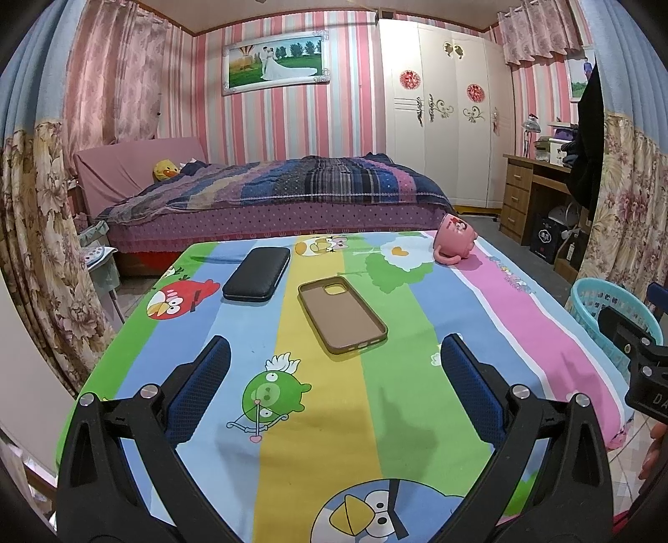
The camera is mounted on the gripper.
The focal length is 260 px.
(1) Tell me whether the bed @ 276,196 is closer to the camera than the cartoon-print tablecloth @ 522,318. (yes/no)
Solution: no
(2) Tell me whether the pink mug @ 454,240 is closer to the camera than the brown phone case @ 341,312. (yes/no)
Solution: no
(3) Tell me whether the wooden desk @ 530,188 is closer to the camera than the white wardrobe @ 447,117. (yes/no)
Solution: yes
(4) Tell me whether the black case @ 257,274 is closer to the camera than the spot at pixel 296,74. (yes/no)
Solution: yes
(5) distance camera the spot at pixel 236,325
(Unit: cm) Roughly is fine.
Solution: The spot at pixel 236,325 lies at roughly 32 cm from the camera.
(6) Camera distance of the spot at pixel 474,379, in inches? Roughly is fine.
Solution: From the lens, the spot at pixel 474,379 is about 3 in away.
